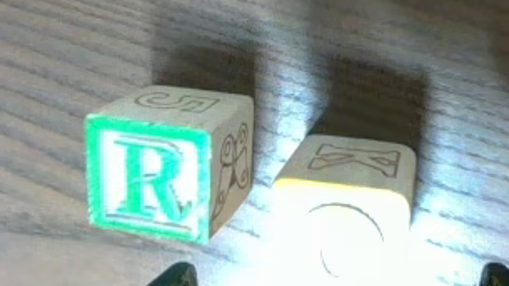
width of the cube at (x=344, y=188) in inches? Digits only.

1.1

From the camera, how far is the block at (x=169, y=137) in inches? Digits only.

4.6

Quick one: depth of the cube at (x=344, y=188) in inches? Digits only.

4.5

